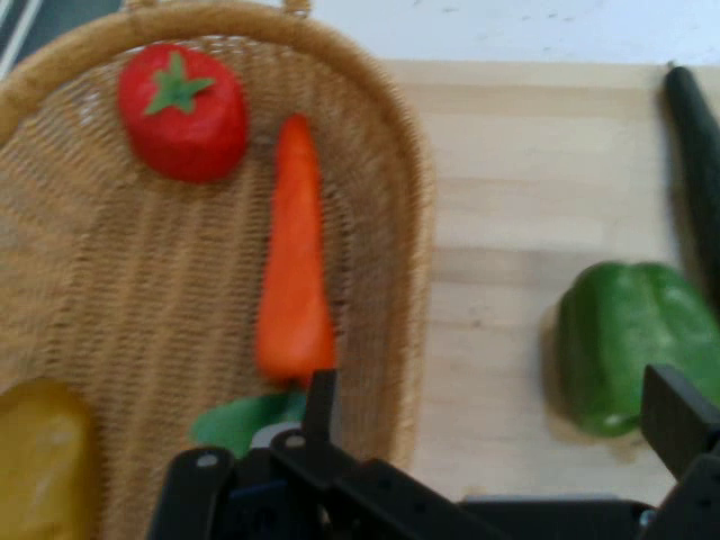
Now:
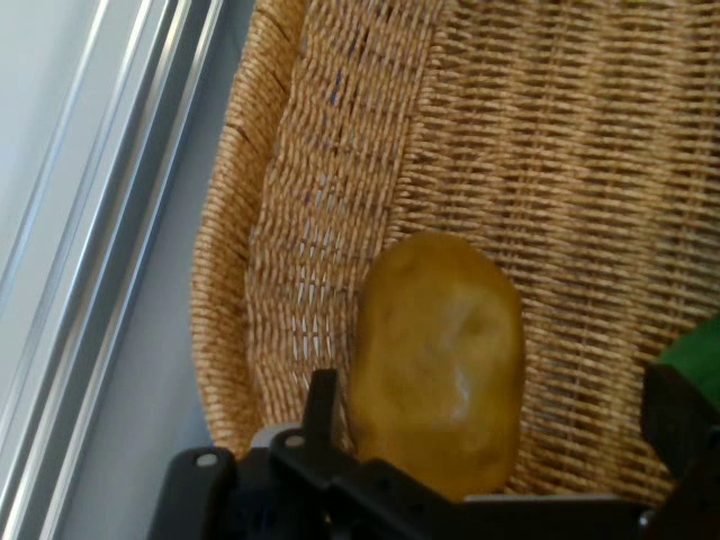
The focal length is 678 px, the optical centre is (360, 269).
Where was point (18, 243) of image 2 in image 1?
out of view
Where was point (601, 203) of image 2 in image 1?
[176, 355]
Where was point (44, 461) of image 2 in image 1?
out of view
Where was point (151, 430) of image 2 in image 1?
out of view
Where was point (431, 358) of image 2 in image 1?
[11, 466]
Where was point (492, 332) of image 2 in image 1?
[58, 446]
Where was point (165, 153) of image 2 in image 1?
out of view
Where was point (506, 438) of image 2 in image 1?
[63, 520]
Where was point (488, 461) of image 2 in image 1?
[47, 537]
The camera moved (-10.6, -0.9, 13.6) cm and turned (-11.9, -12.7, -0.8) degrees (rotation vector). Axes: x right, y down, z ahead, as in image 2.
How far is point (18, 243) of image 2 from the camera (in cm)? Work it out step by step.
In image 1: out of view, so can't triangulate
Depth ≈ 37.5 cm
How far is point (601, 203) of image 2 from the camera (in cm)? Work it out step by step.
In image 1: (176, 355)
Lens distortion: small
With the camera's turn undone = (176, 355) rotated by (11.9, 12.7, 0.8) degrees = (331, 211)
Disparity in x = 331 − 601 = -270 px
Pixels from centre = 331 − 360 = -29 px
Depth = (focal length × move right − pixels from centre × move ahead) ÷ disparity = (678 × (-10.6) − (-29) × 13.6) ÷ (-270) = (-7186.8 − (-394.4)) ÷ (-270) = -6792.4 ÷ (-270) = 25.2 cm
